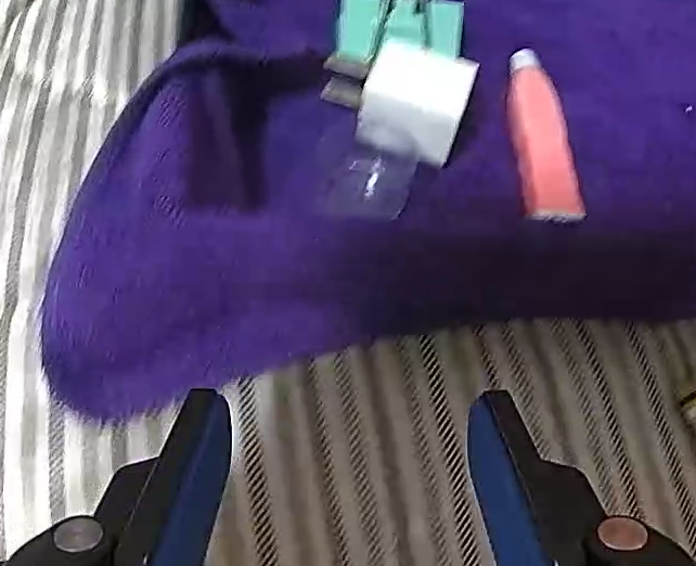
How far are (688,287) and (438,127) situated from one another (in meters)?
0.087

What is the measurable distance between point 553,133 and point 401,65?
5.4cm

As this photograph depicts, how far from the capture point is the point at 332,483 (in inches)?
6.01

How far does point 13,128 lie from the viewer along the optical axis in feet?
0.641

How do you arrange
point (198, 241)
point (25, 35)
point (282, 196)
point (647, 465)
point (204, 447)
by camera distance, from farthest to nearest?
point (25, 35) > point (282, 196) > point (647, 465) > point (198, 241) > point (204, 447)

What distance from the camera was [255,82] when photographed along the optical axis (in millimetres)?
186

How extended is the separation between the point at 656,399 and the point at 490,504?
0.095 m

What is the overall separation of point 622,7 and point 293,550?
0.868 feet

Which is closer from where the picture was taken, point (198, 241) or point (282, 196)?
point (198, 241)

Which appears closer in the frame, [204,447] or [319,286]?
[204,447]

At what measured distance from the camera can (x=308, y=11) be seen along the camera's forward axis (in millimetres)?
232

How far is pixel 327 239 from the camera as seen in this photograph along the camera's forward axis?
0.472 feet

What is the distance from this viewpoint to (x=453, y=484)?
0.156 m

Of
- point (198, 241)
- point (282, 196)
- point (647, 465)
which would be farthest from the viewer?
point (282, 196)

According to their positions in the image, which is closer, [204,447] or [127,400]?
[204,447]

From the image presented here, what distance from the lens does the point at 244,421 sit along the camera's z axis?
15.8 centimetres

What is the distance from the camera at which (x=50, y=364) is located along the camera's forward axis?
5.78 inches

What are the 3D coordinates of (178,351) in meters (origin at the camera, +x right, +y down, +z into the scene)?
(-0.039, 0.016, 0.151)

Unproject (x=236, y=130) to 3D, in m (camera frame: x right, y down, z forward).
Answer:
(-0.031, -0.043, 0.182)

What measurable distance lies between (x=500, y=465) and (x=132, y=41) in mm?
199

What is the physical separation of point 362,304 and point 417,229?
0.023 m

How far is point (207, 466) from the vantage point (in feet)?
0.335

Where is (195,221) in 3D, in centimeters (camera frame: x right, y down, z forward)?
(-3.2, -1.3, 13.9)
